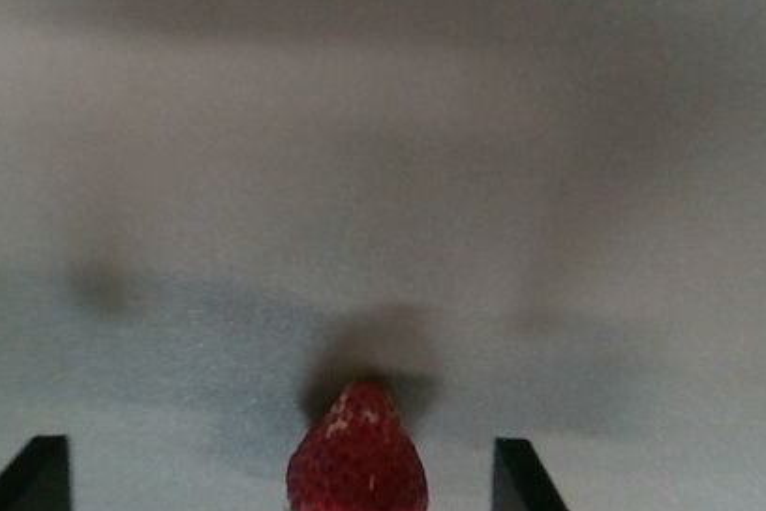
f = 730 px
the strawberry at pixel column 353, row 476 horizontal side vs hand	right
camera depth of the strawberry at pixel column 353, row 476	14.5 centimetres
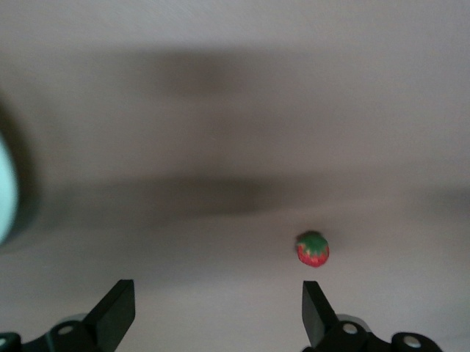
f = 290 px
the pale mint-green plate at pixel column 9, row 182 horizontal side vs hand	left
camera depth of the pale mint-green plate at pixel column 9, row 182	20.4 centimetres
